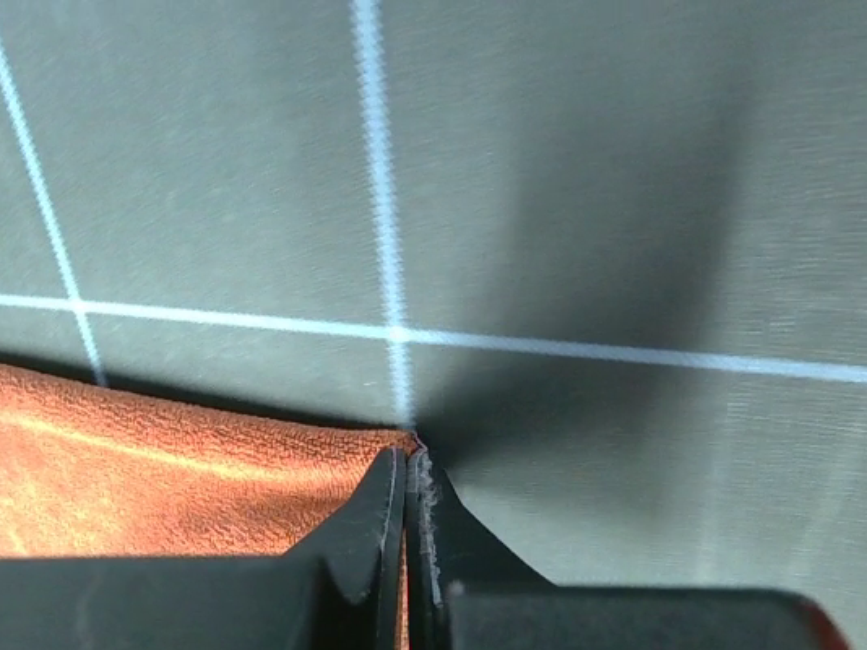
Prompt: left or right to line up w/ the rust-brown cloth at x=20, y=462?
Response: Left.

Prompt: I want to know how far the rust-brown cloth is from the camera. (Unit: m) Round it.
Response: 0.22 m.

